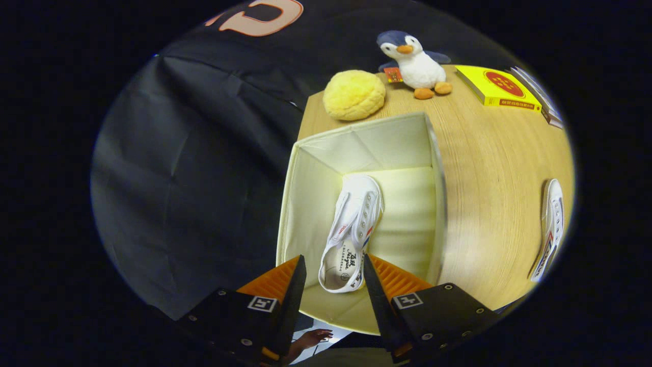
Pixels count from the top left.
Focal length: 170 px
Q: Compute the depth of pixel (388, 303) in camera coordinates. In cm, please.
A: 7.0 cm
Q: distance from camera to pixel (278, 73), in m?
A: 0.588 m
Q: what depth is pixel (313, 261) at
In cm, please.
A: 26.7 cm
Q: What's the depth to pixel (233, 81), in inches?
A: 21.5 in
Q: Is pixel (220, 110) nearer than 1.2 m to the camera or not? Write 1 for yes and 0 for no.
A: 1
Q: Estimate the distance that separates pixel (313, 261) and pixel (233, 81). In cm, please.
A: 93.6 cm
